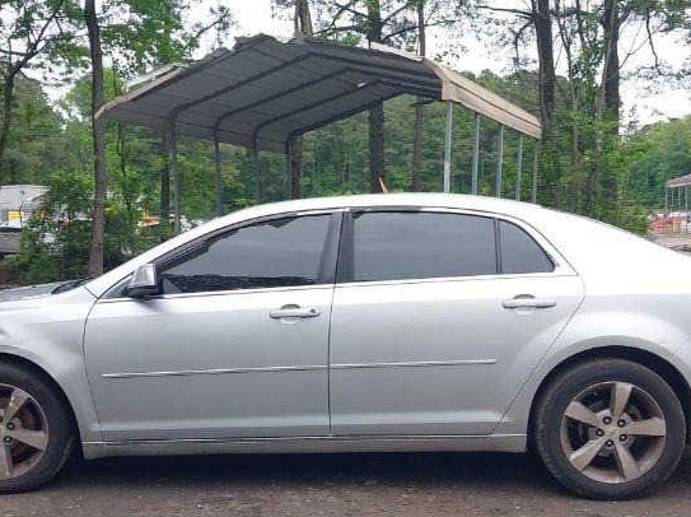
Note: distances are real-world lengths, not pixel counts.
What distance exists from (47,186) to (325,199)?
16.6m

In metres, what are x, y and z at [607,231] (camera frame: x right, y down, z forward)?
(1.45, -0.15, 4.77)

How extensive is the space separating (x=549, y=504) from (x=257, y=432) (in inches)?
62.1

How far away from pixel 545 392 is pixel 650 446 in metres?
0.60

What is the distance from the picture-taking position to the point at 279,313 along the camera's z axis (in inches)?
178

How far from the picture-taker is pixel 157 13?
18.2m

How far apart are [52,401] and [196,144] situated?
21.5 meters

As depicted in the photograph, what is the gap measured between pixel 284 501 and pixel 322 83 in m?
7.50

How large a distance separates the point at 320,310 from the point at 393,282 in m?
0.43

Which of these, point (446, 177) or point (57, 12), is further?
point (57, 12)

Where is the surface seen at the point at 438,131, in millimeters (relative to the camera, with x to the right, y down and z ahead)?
(5283, -7202, 49433)

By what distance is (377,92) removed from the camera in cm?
1201

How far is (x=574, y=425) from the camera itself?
4.50 metres

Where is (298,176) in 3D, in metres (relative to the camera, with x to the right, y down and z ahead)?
(-1.08, -1.87, 19.69)

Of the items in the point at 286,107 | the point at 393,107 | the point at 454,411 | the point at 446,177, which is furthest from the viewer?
the point at 393,107

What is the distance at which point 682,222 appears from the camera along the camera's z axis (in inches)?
1933

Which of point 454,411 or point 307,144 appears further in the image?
point 307,144

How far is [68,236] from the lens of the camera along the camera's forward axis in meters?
19.2

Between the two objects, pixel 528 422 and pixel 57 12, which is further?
pixel 57 12

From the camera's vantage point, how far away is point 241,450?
4599 millimetres

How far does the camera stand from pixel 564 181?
58.5 ft

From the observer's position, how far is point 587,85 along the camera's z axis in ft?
60.6

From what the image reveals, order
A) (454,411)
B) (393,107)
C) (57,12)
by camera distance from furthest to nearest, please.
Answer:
1. (393,107)
2. (57,12)
3. (454,411)
